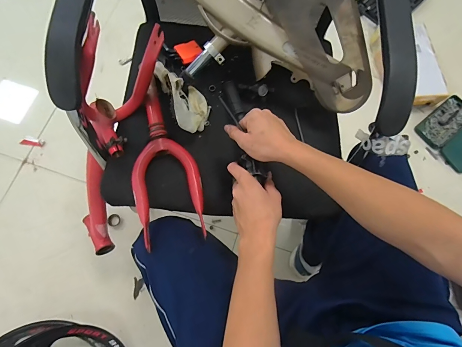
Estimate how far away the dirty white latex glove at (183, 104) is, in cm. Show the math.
Edges: (158, 61), (193, 133)
True size ≈ 15.8 cm
Size in pixels = √((193 − 158)² + (133 − 61)²) = 80 px
Focal length ≈ 280 px
Distance from the camera = focal length × true size ÷ size in pixels = 280 × 15.8 ÷ 80 = 55.3 cm
